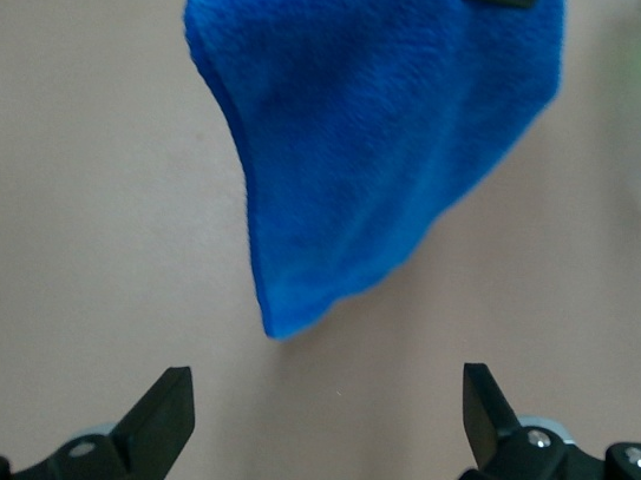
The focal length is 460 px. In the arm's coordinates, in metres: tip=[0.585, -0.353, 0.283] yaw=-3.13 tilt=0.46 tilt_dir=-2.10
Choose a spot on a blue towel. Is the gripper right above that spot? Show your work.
Blue towel: at (374, 90)
Going straight down, the gripper lands at: (274, 357)
Gap right in the image ≈ 0.004 m
Gap up in the image ≈ 0.087 m
Image right, in the arm's axes = (cos(yaw), sin(yaw)) = (cos(-3.13), sin(-3.13)) = (-1.000, -0.012)
Image up, in the arm's axes = (-sin(yaw), cos(yaw)) = (0.012, -1.000)
Move = gap right × image right + gap up × image up = 0.004 × (-1.000, -0.012) + 0.087 × (0.012, -1.000) = (-0.003, -0.087) m
Target = tip + move = (0.585, -0.353) + (-0.003, -0.087) = (0.582, -0.440) m
Length of the move = √((-0.003)² + (-0.087)²) = 0.087 m
Lined up (within 0.02 m)? 0.087 ≥ 0.02, so no
